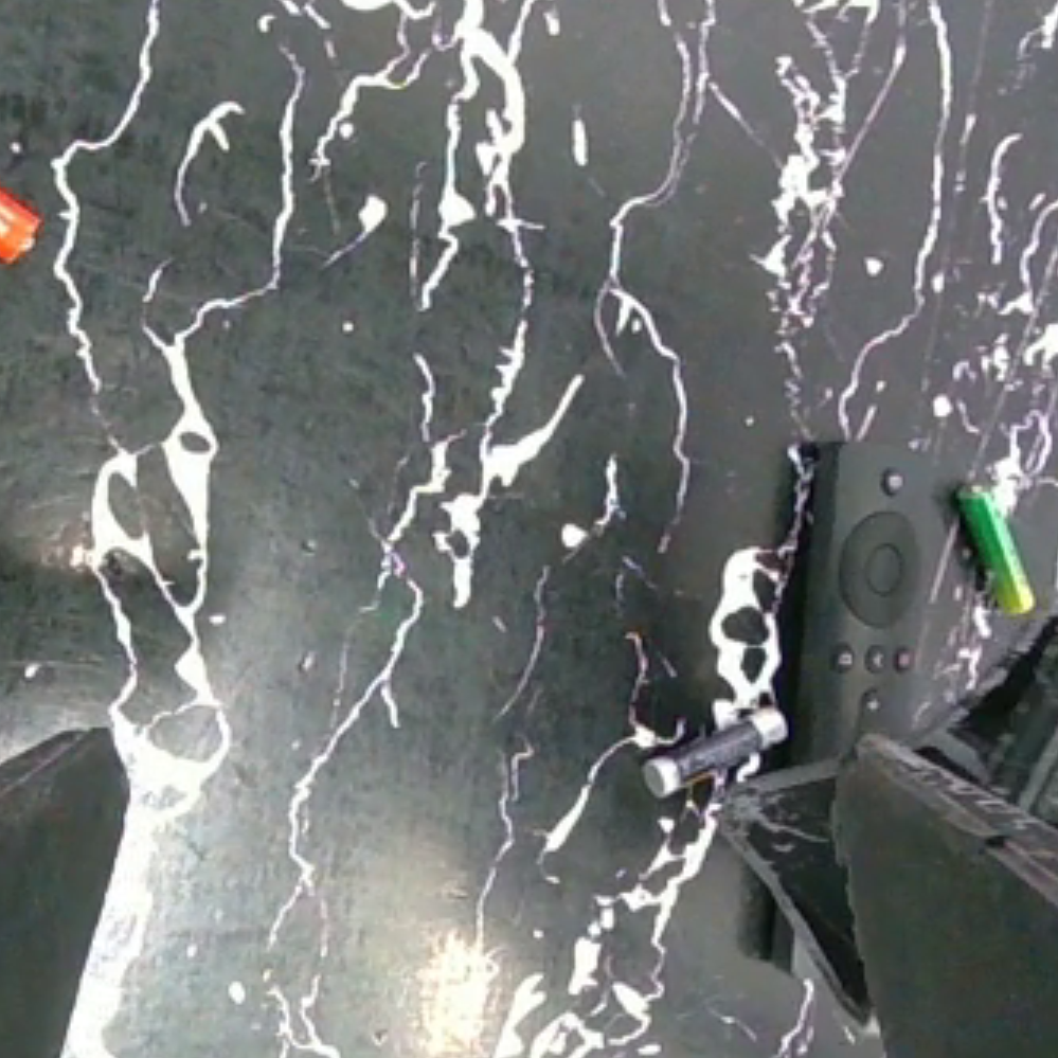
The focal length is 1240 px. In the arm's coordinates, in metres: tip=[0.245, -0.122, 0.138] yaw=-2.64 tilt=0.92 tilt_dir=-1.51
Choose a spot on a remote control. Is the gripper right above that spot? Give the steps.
Remote control: pixel (875, 532)
Where the gripper would land: (171, 653)
Error right in the picture ≈ 0.194 m
Error up in the picture ≈ 0.027 m
Picture right, in the arm's axes = (cos(yaw), sin(yaw)) = (cos(-2.64), sin(-2.64)) = (-0.877, -0.481)
Picture up, in the arm's axes = (-sin(yaw), cos(yaw)) = (0.481, -0.877)
Move = error right · picture right + error up · picture up = 0.194 · (-0.877, -0.481) + 0.027 · (0.481, -0.877) = (-0.157, -0.117) m
Goal = tip + move = (0.245, -0.122) + (-0.157, -0.117) = (0.088, -0.239) m
Distance to move = √((-0.157)² + (-0.117)²) = 0.196 m
Lined up (within 0.02 m)? 0.196 ≥ 0.02, so no
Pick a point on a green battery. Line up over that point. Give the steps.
Green battery: pixel (980, 509)
Where the gripper would land: (171, 653)
Error right in the picture ≈ 0.243 m
Error up in the picture ≈ 0.035 m
Picture right, in the arm's axes = (cos(yaw), sin(yaw)) = (cos(-2.64), sin(-2.64)) = (-0.877, -0.481)
Picture up, in the arm's axes = (-sin(yaw), cos(yaw)) = (0.481, -0.877)
Move = error right · picture right + error up · picture up = 0.243 · (-0.877, -0.481) + 0.035 · (0.481, -0.877) = (-0.196, -0.148) m
Goal = tip + move = (0.245, -0.122) + (-0.196, -0.148) = (0.049, -0.270) m
Distance to move = √((-0.196)² + (-0.148)²) = 0.246 m
Lined up before moving (within 0.02 m)? 0.246 ≥ 0.02, so no
